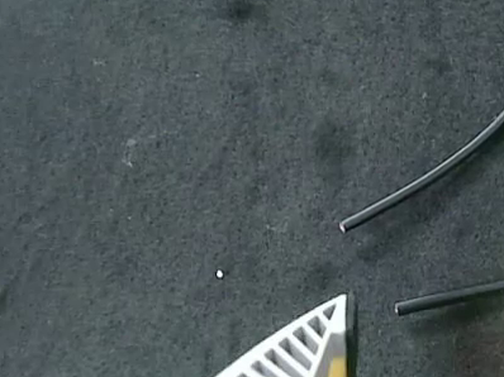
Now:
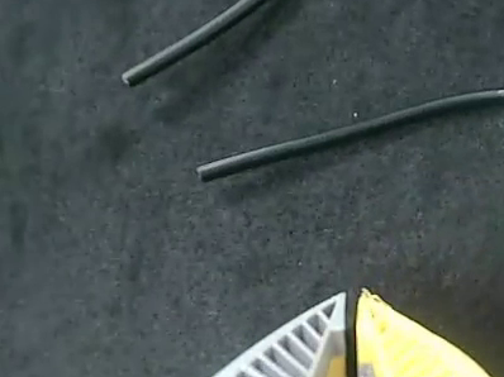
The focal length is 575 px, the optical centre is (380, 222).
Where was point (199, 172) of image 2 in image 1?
[395, 307]
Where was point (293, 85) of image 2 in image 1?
[475, 235]
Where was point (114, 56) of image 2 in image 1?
[327, 204]
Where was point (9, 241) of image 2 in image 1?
[227, 353]
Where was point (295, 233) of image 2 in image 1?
[473, 368]
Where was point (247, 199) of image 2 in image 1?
[430, 332]
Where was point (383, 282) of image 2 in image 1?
out of view
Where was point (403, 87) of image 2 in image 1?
out of view
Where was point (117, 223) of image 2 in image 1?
hidden
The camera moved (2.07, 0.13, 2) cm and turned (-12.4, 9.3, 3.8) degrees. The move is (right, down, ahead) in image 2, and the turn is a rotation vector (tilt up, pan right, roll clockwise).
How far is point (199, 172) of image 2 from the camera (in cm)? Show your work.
Match in image 1: (395, 307)
Lens distortion: small
Corrected for the turn = (395, 307) rotated by (12.4, -9.3, -3.8) degrees = (303, 184)
Parallax in x = 303 − 199 = 104 px
Pixels from centre = 303 − 380 = -77 px
Depth = (focal length × move right − pixels from centre × move ahead) ÷ parallax = (575 × 2.07 − (-77) × 2) ÷ 104 = (1190.25 − (-154)) ÷ 104 = 1344.25 ÷ 104 = 12.9 cm
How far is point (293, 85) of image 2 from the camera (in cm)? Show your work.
Match in image 1: (475, 235)
Lens distortion: small
Corrected for the turn = (475, 235) rotated by (12.4, -9.3, -3.8) degrees = (378, 106)
Parallax in x = 378 − 293 = 85 px
Pixels from centre = 378 − 380 = -2 px
Depth = (focal length × move right − pixels from centre × move ahead) ÷ parallax = (575 × 2.07 − (-2) × 2) ÷ 85 = (1190.25 − (-4)) ÷ 85 = 1194.25 ÷ 85 = 14.1 cm
